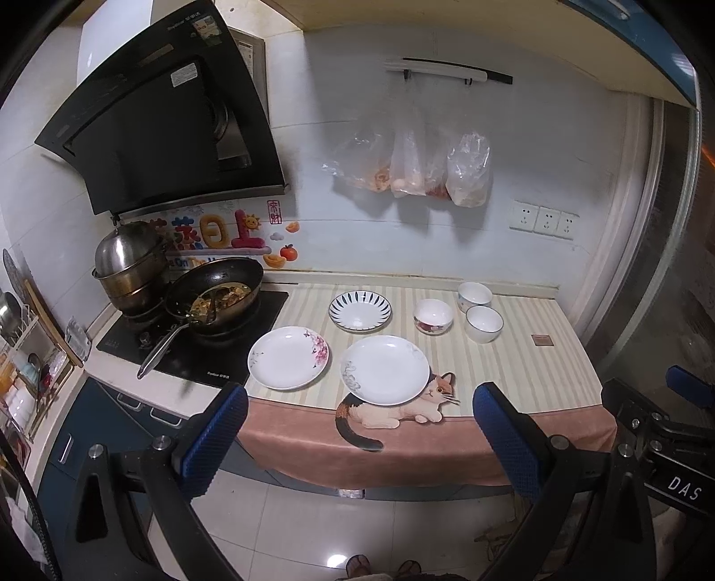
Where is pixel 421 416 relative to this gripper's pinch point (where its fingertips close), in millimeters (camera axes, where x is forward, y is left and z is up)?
(417, -134, -207)

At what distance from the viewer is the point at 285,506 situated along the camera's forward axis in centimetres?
95.5

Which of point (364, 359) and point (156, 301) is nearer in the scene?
point (364, 359)

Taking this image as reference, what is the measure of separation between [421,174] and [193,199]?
66.2cm

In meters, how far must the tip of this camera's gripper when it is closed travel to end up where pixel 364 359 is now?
0.55

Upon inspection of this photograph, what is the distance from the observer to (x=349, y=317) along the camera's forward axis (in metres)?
0.80

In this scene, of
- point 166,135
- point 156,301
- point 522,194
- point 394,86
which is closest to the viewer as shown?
point 166,135

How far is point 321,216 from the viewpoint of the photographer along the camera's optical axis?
0.79 metres

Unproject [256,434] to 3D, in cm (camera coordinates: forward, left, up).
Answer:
(51.3, 22.0, -27.9)

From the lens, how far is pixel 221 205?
0.78 meters

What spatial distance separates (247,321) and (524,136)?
93.2cm

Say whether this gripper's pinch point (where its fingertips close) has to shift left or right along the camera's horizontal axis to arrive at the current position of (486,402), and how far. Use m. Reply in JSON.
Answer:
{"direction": "right", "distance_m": 0.055}

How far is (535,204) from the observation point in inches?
26.46

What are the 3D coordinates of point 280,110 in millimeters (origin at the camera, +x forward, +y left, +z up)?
(584, 212, 523)

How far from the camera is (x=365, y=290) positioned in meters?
0.90

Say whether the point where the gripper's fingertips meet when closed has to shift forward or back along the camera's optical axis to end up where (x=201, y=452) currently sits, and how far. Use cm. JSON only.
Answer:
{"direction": "back", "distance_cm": 5.9}

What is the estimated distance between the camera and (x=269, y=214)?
0.80m

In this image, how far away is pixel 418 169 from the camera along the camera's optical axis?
1.906 feet

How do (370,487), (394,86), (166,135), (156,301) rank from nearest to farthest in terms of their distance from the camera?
(166,135) < (394,86) < (370,487) < (156,301)

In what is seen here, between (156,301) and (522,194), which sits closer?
(522,194)

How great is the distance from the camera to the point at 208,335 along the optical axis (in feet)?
2.17

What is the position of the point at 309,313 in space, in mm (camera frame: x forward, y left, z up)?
(813, 151, -30)

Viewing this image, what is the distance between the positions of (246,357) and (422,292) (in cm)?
58.2

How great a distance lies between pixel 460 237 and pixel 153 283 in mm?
1009

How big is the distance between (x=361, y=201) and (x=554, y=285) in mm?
761

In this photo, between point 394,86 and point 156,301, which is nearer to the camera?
point 394,86

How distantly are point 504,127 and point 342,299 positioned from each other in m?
0.70
